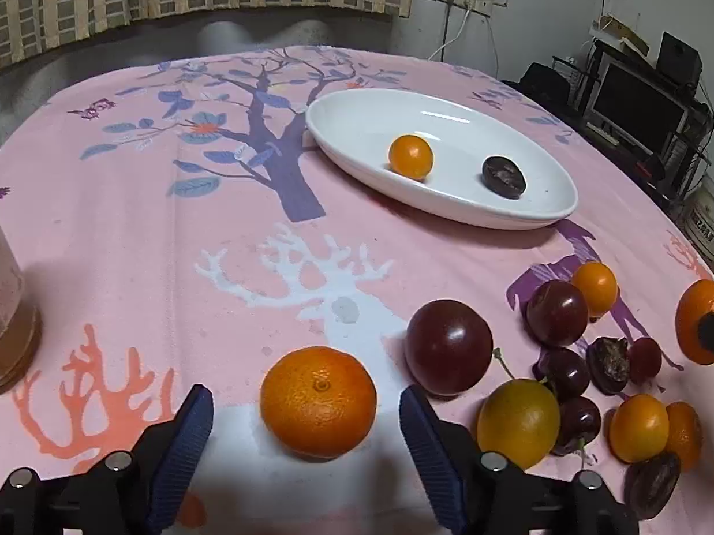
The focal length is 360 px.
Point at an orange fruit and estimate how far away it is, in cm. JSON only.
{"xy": [317, 396], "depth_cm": 11.8}
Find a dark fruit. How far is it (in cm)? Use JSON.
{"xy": [449, 341], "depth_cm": 13.4}
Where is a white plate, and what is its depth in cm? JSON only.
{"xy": [356, 124], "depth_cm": 31.5}
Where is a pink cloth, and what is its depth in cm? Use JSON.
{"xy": [176, 244], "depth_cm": 20.1}
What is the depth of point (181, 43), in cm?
77.2
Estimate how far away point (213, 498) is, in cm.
11.6
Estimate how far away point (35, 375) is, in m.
0.141
